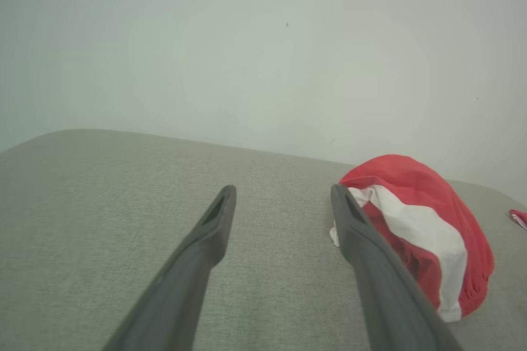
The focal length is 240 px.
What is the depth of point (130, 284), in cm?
18.5
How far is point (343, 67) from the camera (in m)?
0.567
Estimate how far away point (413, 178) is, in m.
0.259
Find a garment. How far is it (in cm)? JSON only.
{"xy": [422, 229], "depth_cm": 18.8}
